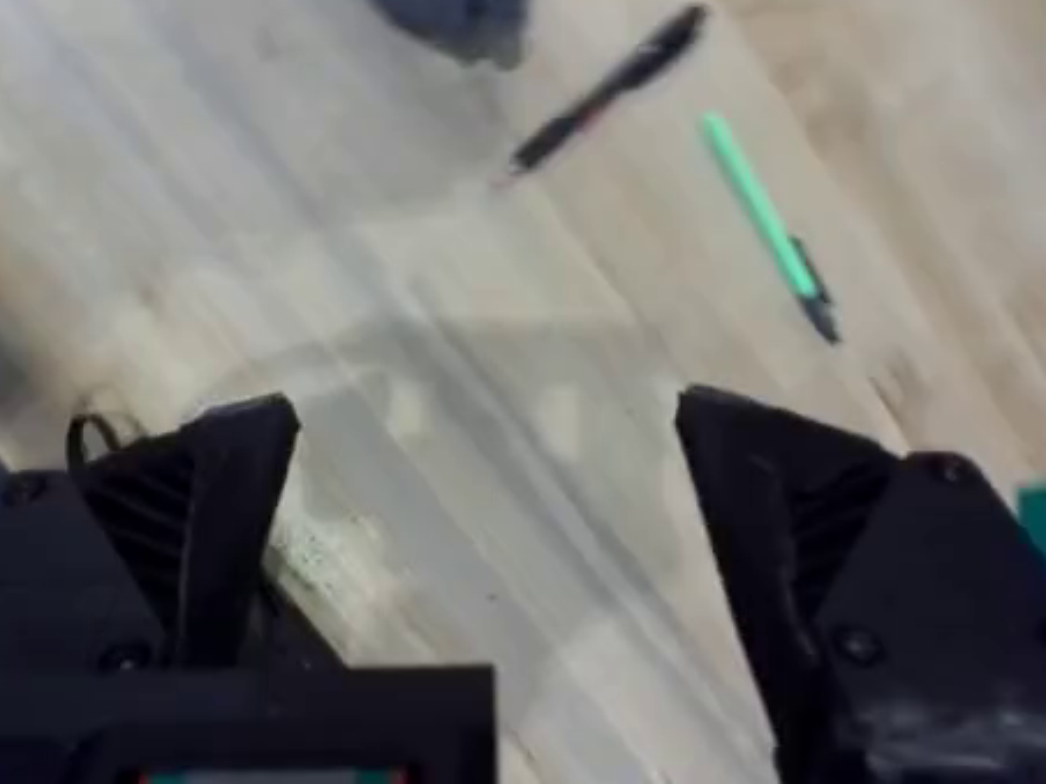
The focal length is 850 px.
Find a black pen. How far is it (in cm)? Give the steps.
Pixel: (674, 35)
Opposite edges: (509, 178), (707, 11)
Span in pixels = √((707 - 509)² + (178 - 11)²) = 259 px
True span ≈ 13.6 cm
Distance from the camera = focal length · true span / span in pixels = 850 · 13.6 / 259 = 44.6 cm
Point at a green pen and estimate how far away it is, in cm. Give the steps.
Pixel: (799, 274)
Opposite edges: (710, 115), (837, 340)
Span in pixels = √((837 - 710)² + (340 - 115)²) = 258 px
True span ≈ 14.4 cm
Distance from the camera = focal length · true span / span in pixels = 850 · 14.4 / 258 = 47.4 cm
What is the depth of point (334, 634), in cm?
46.7
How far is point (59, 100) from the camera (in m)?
0.419
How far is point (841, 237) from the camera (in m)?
0.474
